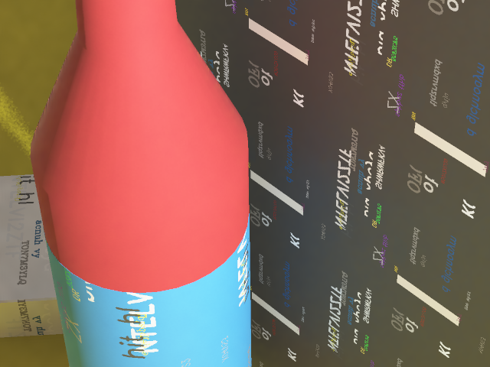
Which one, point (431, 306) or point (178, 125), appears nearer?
point (178, 125)

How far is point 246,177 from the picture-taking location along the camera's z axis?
0.444m

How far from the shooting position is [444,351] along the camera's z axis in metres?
0.467

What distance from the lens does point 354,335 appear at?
20.06 inches

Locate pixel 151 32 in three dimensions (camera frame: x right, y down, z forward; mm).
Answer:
(-29, -47, 391)

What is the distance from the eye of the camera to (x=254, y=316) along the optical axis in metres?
0.566

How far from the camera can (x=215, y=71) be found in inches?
18.93

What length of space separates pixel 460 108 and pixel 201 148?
86mm

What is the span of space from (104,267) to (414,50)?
0.428ft

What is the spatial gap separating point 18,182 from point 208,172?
0.253 meters

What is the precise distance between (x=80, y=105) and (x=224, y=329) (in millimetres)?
117

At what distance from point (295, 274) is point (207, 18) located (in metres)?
0.116

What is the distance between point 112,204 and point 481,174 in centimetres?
11.9

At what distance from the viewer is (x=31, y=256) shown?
0.616m

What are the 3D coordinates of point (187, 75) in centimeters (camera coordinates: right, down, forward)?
(-1.9, -3.5, 40.8)

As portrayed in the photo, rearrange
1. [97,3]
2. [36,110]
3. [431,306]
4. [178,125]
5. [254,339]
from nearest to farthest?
[97,3]
[178,125]
[431,306]
[254,339]
[36,110]

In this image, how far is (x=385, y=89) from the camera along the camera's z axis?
410 millimetres

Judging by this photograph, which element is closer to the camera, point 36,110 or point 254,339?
point 254,339

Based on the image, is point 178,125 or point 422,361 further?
point 422,361

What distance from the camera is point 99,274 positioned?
44.0cm

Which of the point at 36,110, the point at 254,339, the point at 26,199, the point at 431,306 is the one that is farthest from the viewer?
the point at 36,110

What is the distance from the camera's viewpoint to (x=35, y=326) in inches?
24.07

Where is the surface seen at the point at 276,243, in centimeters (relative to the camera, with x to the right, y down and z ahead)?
(1.3, 2.4, 51.6)
